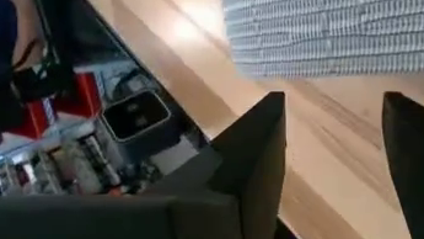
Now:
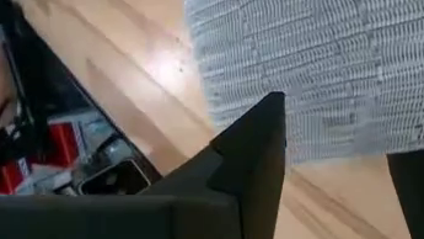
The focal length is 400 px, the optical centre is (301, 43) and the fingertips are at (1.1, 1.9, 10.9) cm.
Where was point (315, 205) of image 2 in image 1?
[335, 122]
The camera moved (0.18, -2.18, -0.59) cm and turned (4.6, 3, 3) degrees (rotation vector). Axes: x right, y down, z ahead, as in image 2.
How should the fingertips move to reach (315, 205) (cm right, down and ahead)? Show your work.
In image 1: (335, 122)
Lens distortion: small
Corrected for the turn = (335, 122) rotated by (-4.6, -3, -3) degrees = (319, 154)
Shift in y = 154 - 205 = -51 px
Pixels from centre = 154 - 43 = 111 px
Depth = (focal length * move down - pixels from centre * move ahead) / shift = (400 * (-2.18) - 111 * (-0.59)) / (-51) = (-872 - (-65.49)) / (-51) = -806.51 / (-51) = 15.8 cm
Right of the camera = (x - centre x) * depth / focal length = (315 - 301) * 15.8 / 400 = 0.6 cm
Down from the camera = (y - centre y) * depth / focal length = (205 - 43) * 15.8 / 400 = 6.4 cm
Offset = (right, down, depth) - fingertips = (0.6, 6.4, 15.8) - (1.1, 1.9, 10.9) = (-0.5, 4.5, 4.9) cm
If I closed now, would that point be between the fingertips? no
